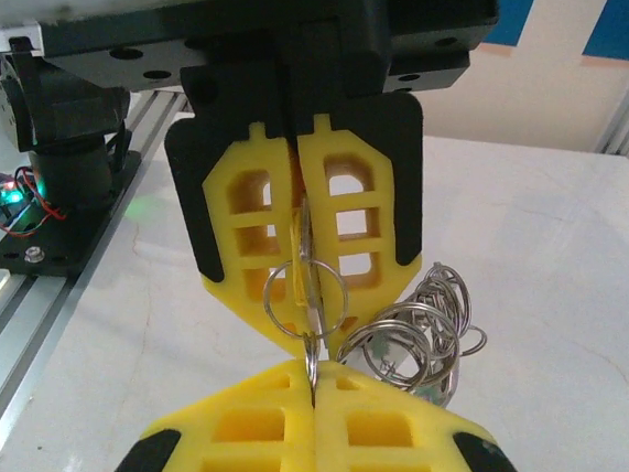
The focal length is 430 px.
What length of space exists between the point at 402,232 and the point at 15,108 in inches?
12.90

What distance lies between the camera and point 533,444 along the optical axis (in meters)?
0.276

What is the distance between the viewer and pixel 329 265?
0.102 metres

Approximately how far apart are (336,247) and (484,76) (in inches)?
26.66

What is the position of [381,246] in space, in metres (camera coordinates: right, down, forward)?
(0.015, 0.002, 0.100)

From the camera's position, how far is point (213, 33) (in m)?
0.081

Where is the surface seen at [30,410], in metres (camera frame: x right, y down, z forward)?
(-0.168, 0.103, 0.253)

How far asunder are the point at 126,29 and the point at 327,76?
1.56 inches

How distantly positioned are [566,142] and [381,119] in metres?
0.800

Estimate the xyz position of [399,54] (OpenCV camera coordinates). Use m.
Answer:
(0.022, -0.047, 0.112)

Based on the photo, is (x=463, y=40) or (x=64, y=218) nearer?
(x=463, y=40)

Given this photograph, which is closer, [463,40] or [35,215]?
[463,40]

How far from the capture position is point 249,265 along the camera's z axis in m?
0.103

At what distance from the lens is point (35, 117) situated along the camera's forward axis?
30.5 cm

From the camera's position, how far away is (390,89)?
133mm

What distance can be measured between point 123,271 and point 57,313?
57 mm

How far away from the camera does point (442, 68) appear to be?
120mm

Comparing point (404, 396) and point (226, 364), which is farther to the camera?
point (226, 364)

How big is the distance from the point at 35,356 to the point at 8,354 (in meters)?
0.018

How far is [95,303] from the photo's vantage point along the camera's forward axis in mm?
320

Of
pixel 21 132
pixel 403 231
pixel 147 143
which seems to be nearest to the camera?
pixel 403 231

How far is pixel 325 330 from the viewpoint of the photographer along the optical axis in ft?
0.356

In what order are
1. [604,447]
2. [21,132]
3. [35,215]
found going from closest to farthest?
[604,447] → [21,132] → [35,215]
